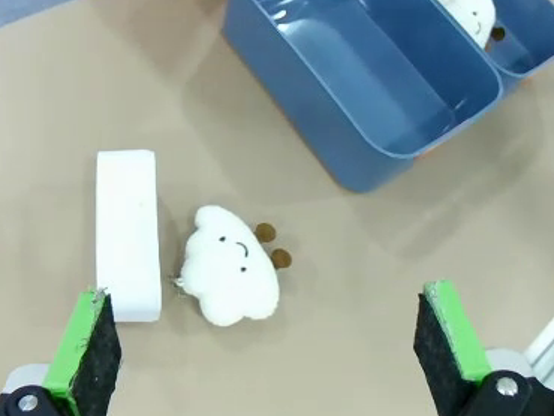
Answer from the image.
* **viewer distance to the white plush toy @ (228,271):** 17 inches
* **grip width for the white plush toy @ (228,271):** 4 inches
